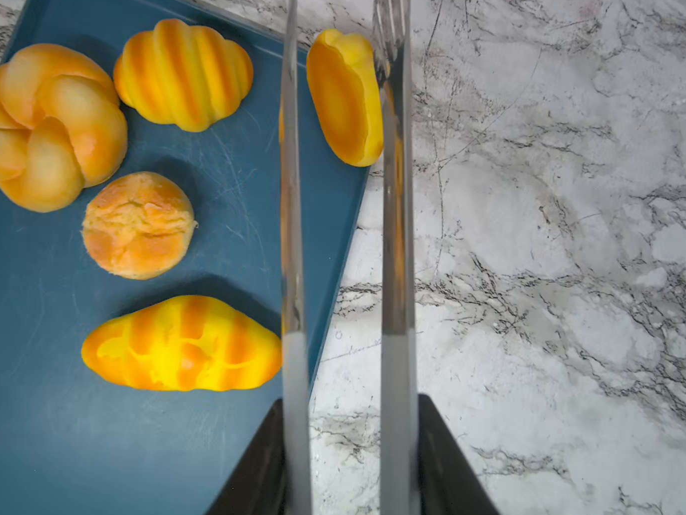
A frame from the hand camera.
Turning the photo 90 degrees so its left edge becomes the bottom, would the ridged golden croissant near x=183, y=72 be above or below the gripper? below
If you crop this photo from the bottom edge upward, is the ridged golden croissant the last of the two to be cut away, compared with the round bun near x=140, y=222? yes
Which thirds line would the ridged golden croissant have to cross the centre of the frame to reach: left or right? right
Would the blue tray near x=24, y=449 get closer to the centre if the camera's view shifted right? no
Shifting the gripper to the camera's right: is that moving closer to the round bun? no
